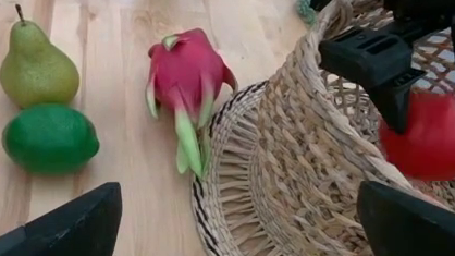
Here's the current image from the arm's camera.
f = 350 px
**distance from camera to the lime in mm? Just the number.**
313

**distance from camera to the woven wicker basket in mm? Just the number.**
258

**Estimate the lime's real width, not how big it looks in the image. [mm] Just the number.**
83

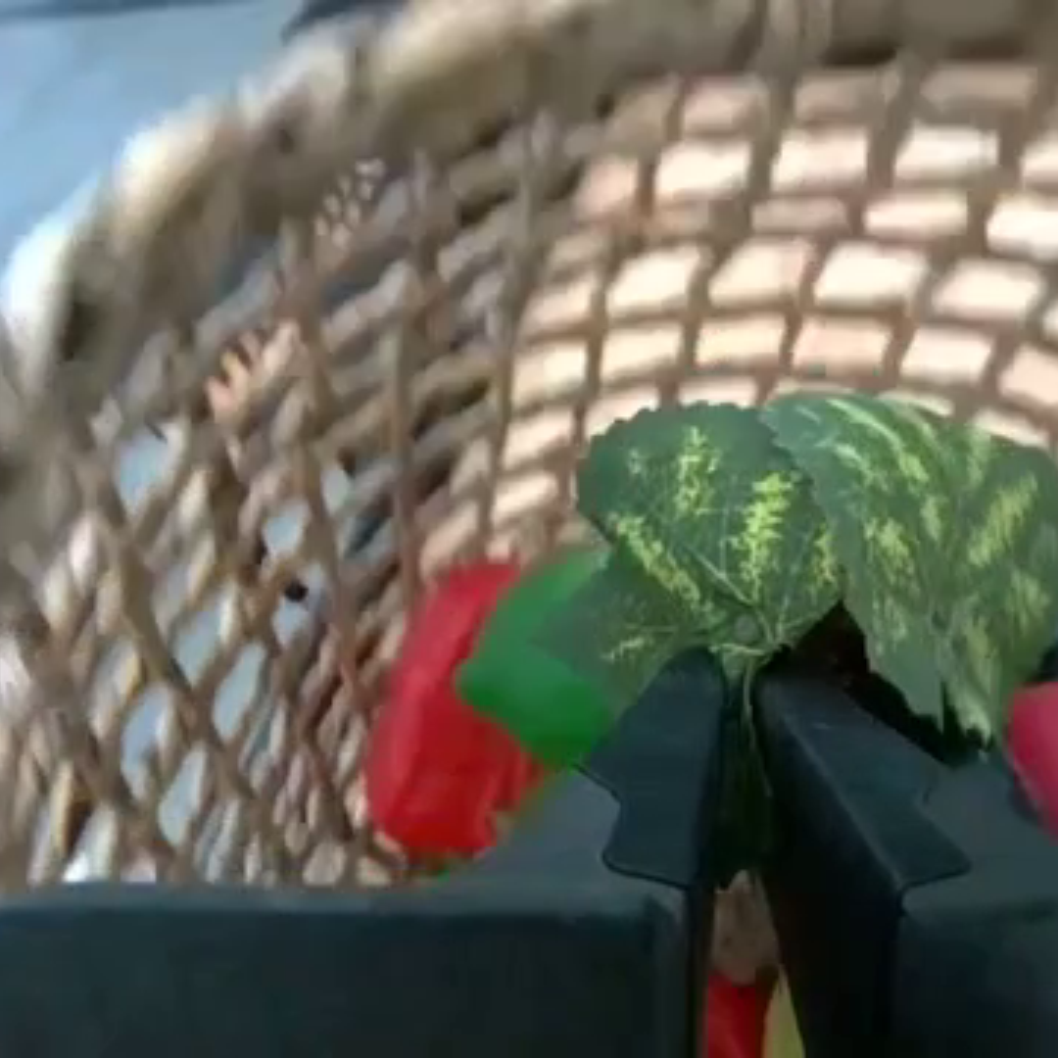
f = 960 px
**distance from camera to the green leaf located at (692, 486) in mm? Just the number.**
103

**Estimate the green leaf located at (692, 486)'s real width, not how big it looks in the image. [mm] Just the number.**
20

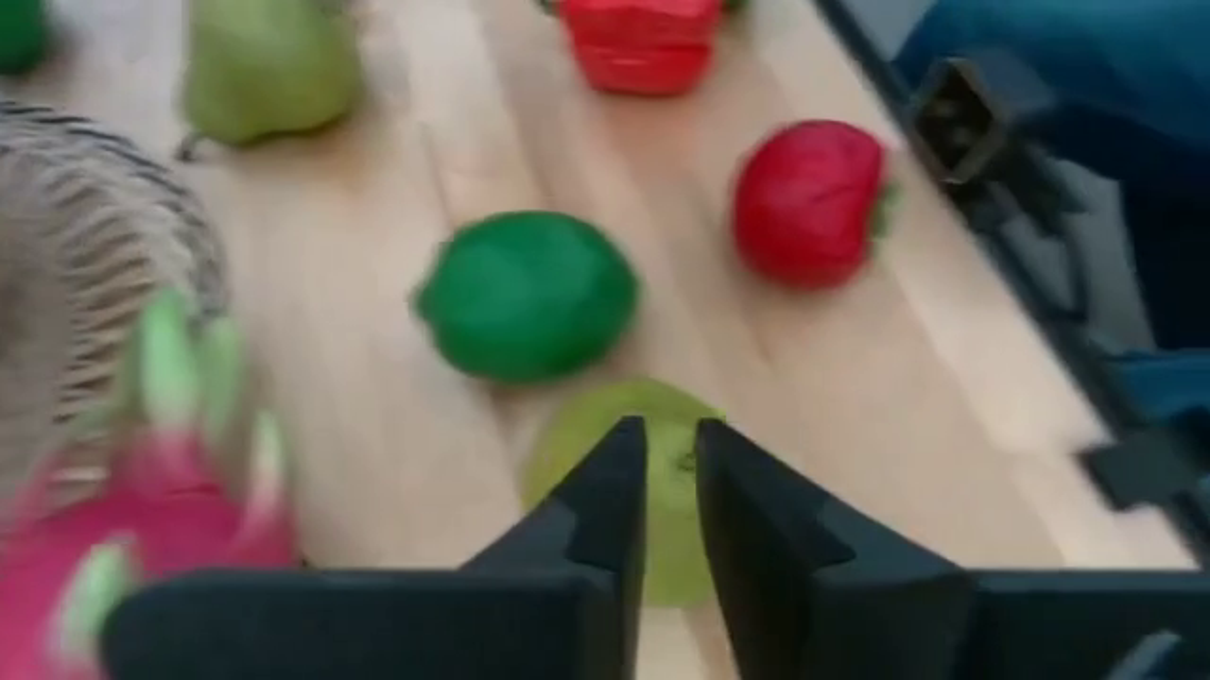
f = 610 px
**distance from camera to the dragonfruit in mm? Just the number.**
173

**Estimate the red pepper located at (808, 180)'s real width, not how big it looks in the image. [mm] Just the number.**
52

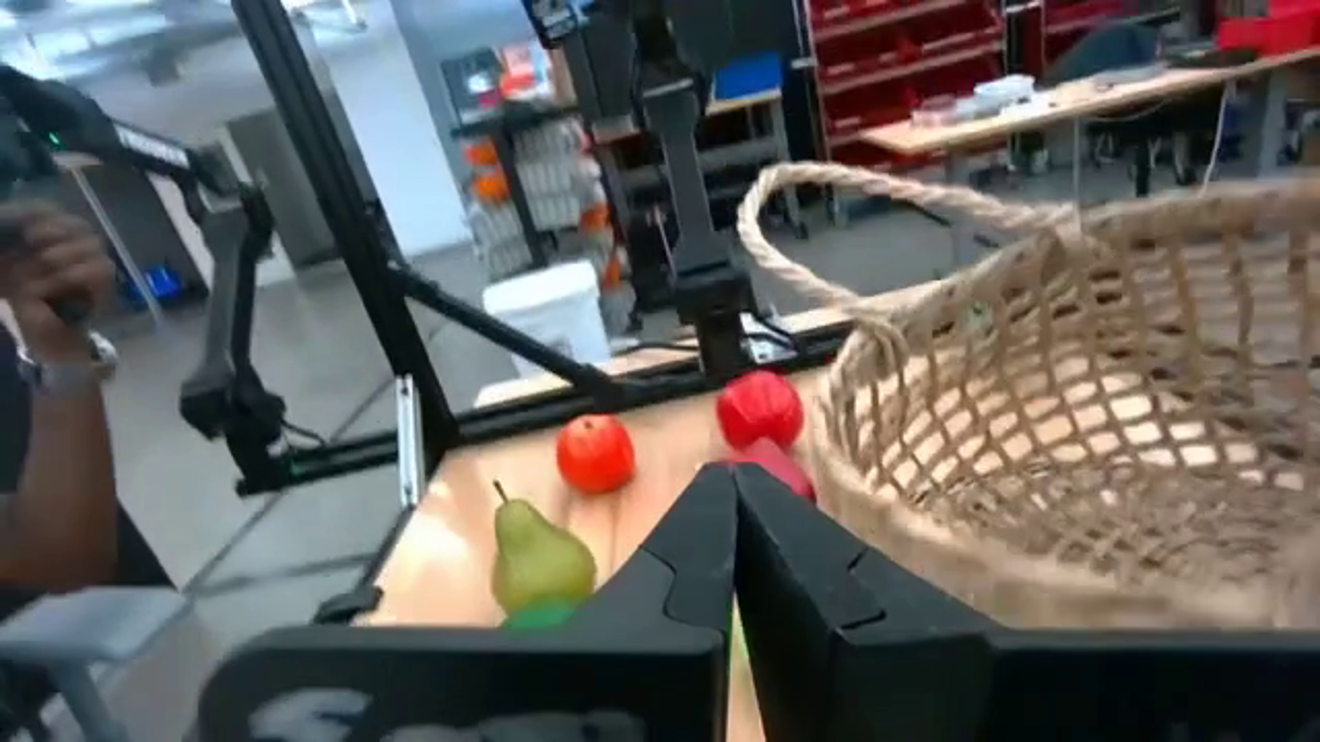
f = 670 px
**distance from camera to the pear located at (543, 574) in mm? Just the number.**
462

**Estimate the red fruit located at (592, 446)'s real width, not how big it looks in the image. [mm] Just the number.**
71

